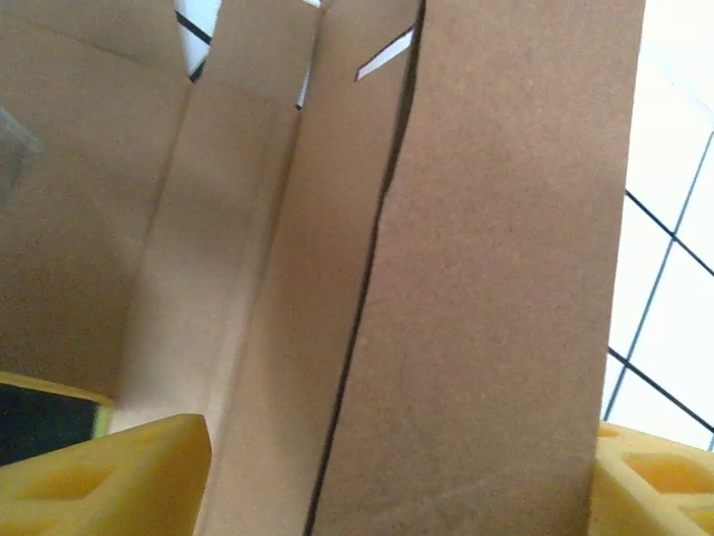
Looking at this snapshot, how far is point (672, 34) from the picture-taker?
31.3cm

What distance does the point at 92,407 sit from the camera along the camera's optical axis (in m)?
0.13

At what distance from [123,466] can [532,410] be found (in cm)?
6.4

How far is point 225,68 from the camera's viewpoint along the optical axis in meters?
0.20

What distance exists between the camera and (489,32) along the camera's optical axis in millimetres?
68

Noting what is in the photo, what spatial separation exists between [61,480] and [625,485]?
0.282ft

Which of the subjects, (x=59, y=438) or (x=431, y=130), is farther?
(x=59, y=438)

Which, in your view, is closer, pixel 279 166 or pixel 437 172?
pixel 437 172

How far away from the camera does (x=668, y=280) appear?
30.1 cm

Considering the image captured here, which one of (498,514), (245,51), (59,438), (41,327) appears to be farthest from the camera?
(245,51)

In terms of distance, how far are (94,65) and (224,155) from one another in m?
0.06

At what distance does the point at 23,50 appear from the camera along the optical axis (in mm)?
174

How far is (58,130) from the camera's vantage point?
176mm

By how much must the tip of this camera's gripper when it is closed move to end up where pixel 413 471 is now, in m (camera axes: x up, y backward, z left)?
(0.008, 0.034, -0.006)

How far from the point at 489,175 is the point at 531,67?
0.065 ft

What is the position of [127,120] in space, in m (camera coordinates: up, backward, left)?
(0.065, -0.186, 0.097)

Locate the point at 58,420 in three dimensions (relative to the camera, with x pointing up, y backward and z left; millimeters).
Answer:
(-39, -116, 79)

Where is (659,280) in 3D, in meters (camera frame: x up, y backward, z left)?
(-0.006, -0.297, -0.207)

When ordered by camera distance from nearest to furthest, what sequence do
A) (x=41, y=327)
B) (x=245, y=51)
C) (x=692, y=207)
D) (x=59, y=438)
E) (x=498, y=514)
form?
1. (x=498, y=514)
2. (x=59, y=438)
3. (x=41, y=327)
4. (x=245, y=51)
5. (x=692, y=207)

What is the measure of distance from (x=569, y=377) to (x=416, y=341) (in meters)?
0.03

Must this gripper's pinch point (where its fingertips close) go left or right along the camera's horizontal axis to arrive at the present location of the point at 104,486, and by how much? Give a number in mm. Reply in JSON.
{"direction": "left", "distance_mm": 39}

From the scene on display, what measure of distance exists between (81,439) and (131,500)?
7.4cm

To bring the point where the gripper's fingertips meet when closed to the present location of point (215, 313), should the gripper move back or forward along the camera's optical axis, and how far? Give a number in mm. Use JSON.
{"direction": "forward", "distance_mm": 100}

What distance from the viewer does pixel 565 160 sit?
0.07 m

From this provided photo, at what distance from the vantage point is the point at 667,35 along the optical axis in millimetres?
314

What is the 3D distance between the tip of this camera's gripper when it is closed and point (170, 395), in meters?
0.12
